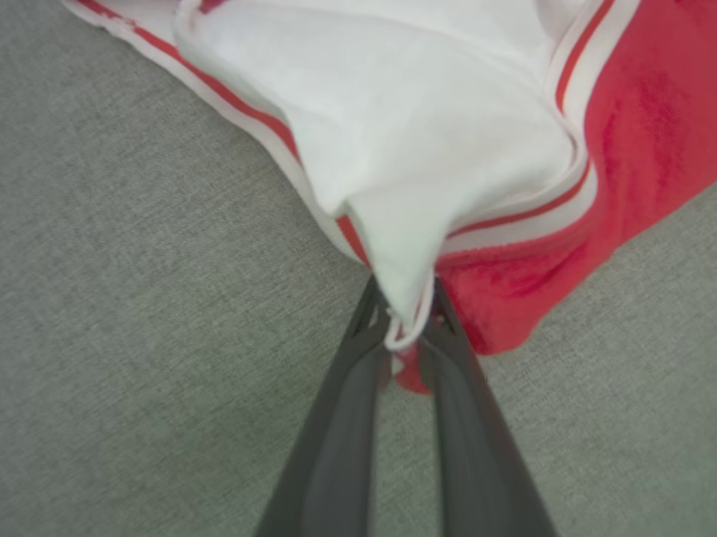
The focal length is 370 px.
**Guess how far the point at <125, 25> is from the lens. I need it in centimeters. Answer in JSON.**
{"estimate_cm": 12.0}

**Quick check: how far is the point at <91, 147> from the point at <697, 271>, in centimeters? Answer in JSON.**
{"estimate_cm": 21.4}

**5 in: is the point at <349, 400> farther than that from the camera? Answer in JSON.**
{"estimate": false}

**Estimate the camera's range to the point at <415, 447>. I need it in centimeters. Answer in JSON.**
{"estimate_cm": 12.3}

